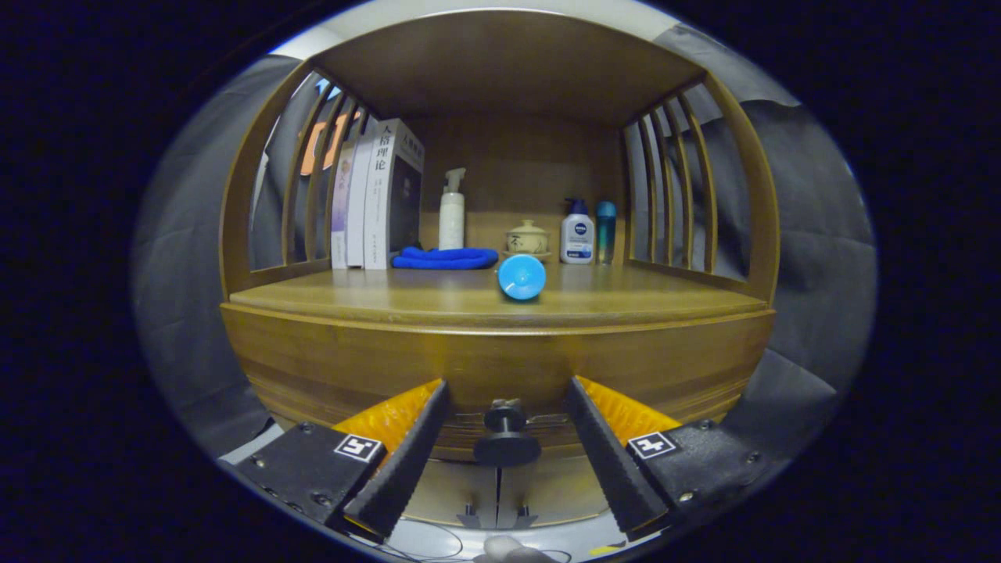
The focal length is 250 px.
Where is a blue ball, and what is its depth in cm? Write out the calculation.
Pixel: (522, 270)
Edge pixels: (498, 277), (545, 277)
Span in the image = 545 - 498 = 47 px
Physical span ~ 3.0 cm
Distance = focal length * physical span / span in the image = 250 * 3.0 / 47 = 16.0 cm
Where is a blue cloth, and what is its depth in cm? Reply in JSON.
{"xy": [464, 259], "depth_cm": 33.2}
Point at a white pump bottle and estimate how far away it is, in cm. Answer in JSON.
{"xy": [453, 202], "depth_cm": 40.5}
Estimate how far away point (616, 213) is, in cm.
46.0
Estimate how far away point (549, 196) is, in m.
0.451
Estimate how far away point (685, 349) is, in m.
0.140
